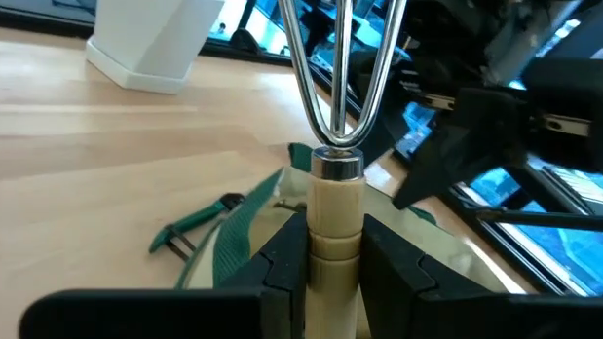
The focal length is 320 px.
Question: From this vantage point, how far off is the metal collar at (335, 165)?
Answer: Approximately 8.6 cm.

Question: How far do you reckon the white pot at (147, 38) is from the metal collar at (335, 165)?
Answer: Approximately 36.5 cm.

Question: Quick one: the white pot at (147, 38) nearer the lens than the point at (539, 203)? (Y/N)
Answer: Y.

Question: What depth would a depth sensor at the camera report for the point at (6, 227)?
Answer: Approximately 22.0 cm.

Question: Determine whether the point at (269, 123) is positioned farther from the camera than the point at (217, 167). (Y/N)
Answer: Y.

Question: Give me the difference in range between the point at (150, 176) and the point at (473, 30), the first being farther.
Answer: Approximately 14.5 cm.

